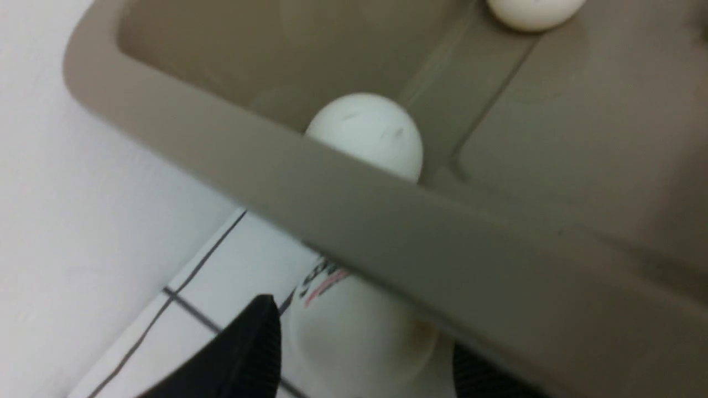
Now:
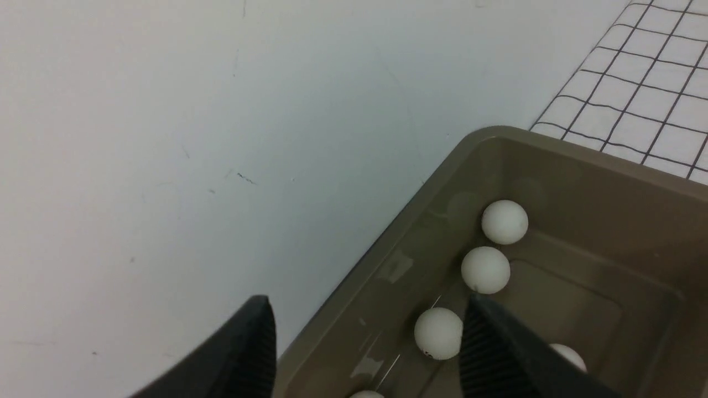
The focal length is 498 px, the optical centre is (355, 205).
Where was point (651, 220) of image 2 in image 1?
out of view
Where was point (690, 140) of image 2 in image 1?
out of view
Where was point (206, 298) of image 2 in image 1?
out of view
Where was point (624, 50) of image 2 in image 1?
out of view
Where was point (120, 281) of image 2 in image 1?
out of view
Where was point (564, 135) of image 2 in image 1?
out of view
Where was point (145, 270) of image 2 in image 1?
out of view
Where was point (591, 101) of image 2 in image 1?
out of view
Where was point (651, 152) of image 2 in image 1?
out of view
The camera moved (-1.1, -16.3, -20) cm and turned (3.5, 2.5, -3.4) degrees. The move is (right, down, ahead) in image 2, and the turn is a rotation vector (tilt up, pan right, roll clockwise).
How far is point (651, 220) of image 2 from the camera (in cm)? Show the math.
Same point in image 1: out of view, so can't triangulate
Depth by eye ≈ 37.6 cm
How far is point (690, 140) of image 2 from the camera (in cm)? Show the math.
Same point in image 1: out of view, so can't triangulate
Depth by eye ≈ 48.8 cm
